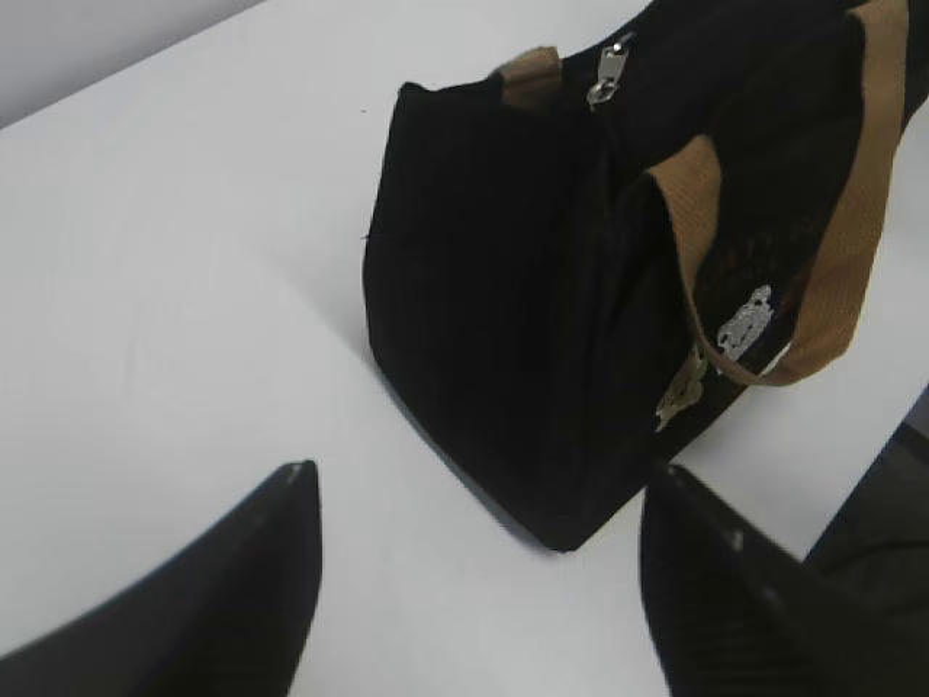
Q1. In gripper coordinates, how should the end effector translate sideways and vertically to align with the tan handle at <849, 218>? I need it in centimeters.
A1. right: 12.8, up: 2.1

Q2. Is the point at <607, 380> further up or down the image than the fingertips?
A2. up

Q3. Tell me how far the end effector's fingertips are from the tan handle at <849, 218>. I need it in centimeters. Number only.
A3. 19.5

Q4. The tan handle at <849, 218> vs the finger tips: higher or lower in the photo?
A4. higher

